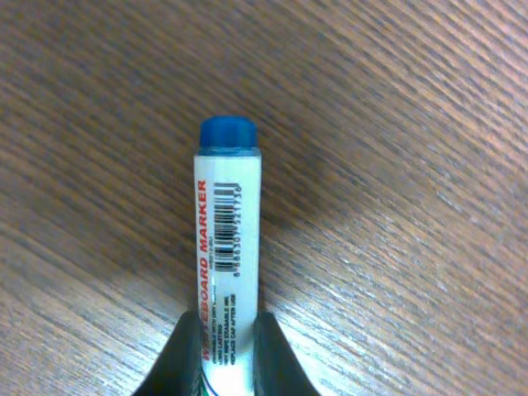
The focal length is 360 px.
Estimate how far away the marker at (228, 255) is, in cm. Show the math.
Physical size: about 1.3 cm
Edges: (197, 255), (257, 255)
Size in the image = 257 - 197 = 60 px
Distance from the camera = focal length * physical size / size in the image = 360 * 1.3 / 60 = 7.8 cm
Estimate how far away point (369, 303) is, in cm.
10.2
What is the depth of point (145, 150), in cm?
9.4
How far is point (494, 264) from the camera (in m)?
0.101
